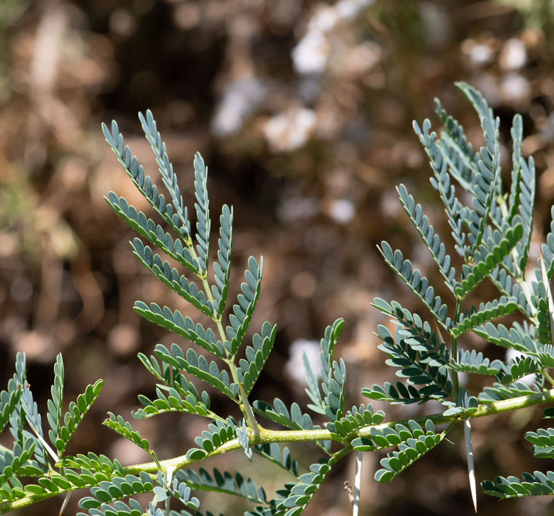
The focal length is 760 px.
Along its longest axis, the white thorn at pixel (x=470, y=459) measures 18mm.
